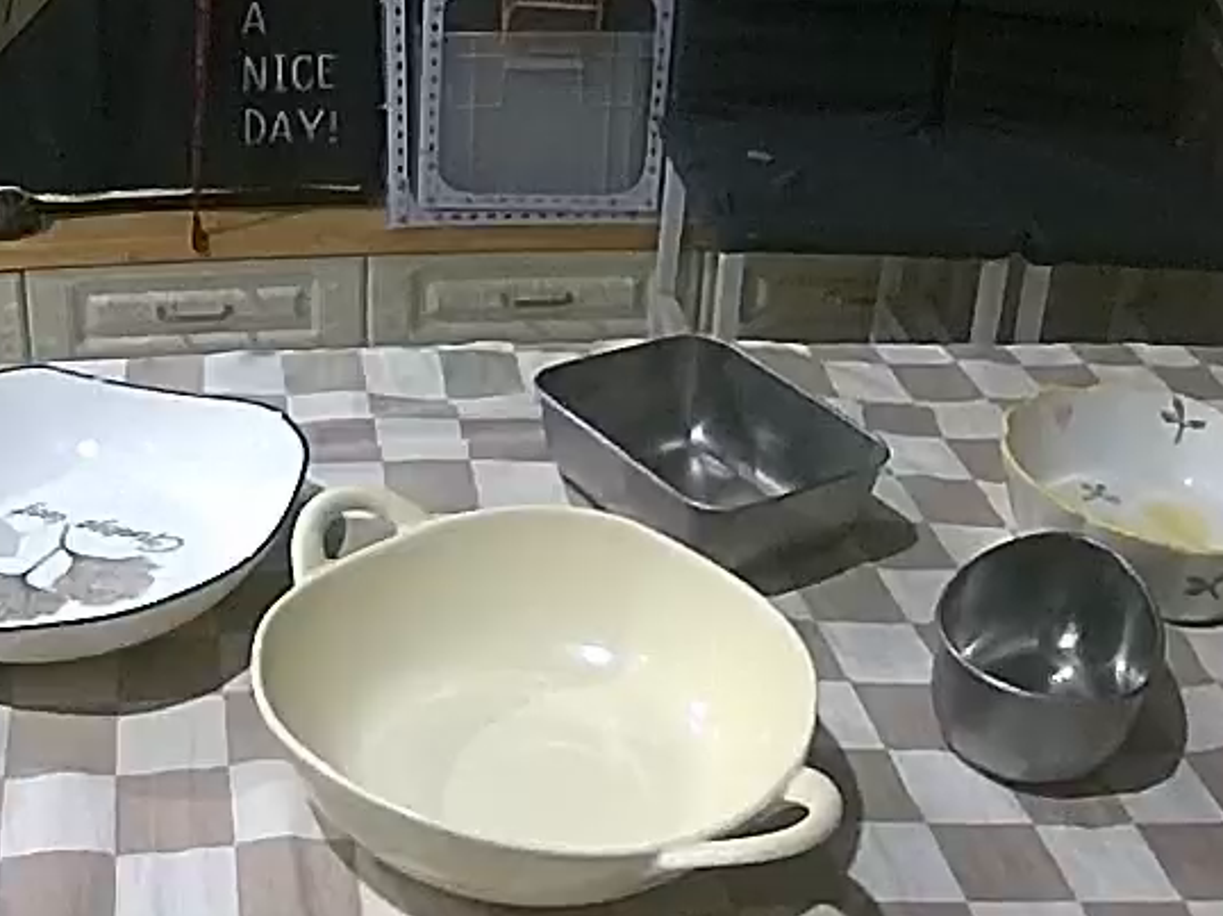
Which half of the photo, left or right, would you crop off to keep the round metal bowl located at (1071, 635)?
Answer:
left
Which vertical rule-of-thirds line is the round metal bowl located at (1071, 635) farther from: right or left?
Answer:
left
